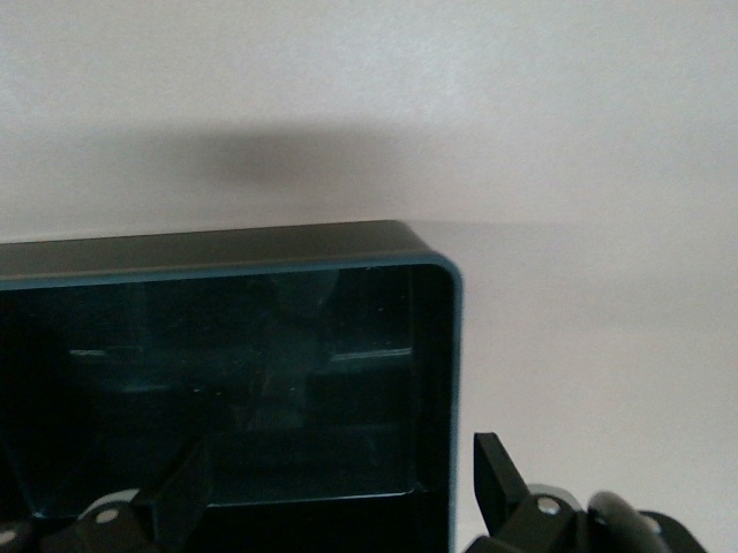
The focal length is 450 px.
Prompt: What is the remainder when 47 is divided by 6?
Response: The remainder is 5.

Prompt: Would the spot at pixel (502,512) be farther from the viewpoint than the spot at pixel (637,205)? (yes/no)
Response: No

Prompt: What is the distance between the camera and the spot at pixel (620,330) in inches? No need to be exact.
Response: 12 inches

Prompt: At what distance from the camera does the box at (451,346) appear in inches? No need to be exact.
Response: 9 inches

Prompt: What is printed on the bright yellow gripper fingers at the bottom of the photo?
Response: The gripper fingers are black, not bright yellow, and no printing can be seen on them.

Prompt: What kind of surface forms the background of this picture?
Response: A plain, pale surface

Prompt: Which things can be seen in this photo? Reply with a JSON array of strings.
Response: ["dark open box", "black gripper fingers", "pale plain surface"]

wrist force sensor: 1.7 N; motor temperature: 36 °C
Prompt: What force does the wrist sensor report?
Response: 1.7 N

